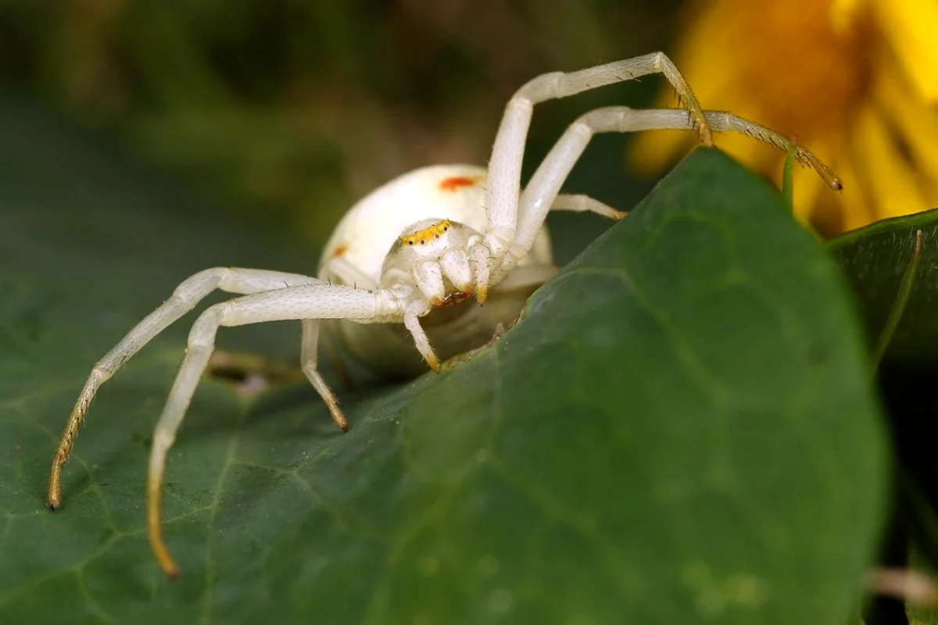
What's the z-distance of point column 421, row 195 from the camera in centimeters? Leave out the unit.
4.7
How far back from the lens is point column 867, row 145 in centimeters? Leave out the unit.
4.2
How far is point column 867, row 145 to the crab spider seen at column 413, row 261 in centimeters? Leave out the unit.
1.5
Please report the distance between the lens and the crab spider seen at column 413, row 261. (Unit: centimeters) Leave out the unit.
4.4
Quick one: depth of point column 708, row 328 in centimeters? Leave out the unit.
3.0
